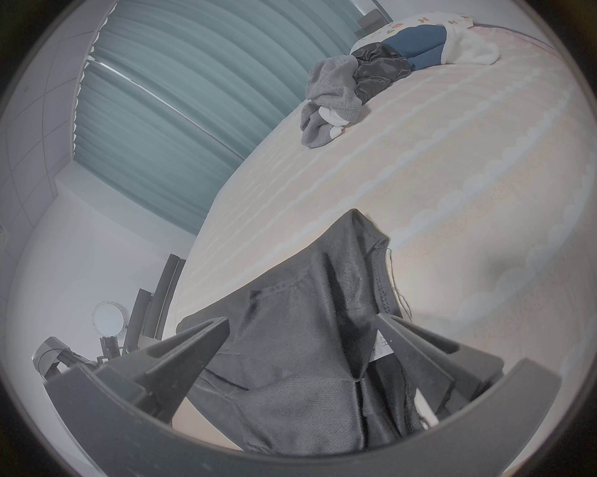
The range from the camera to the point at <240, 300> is 9.4 inches.
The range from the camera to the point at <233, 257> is 14.1 inches.
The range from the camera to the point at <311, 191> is 9.8 inches.
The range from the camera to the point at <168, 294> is 67.2 inches.
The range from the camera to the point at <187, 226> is 88.5 inches.
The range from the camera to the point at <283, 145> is 21.2 inches.
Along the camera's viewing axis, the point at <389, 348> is 3.4 inches out.
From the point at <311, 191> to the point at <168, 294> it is 95.3 inches.
